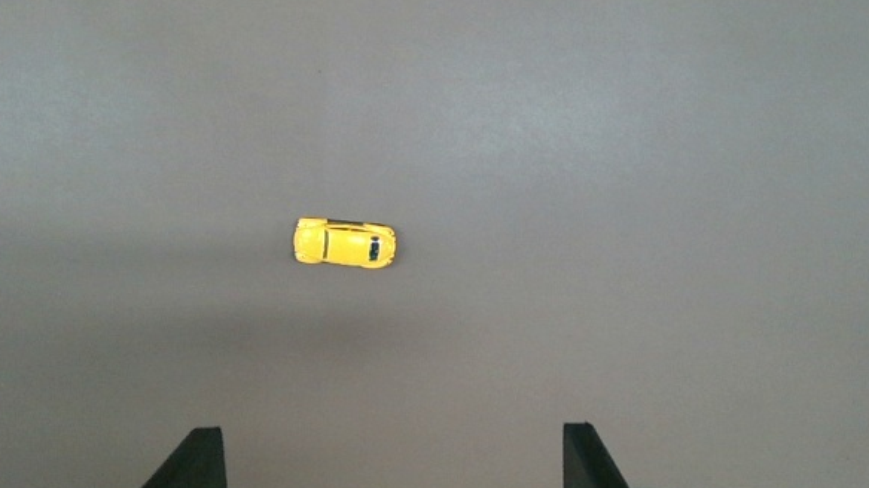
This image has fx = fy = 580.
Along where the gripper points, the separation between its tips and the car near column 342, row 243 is 42.3 cm.
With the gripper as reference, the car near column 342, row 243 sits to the left.
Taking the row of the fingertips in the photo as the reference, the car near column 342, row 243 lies above it.
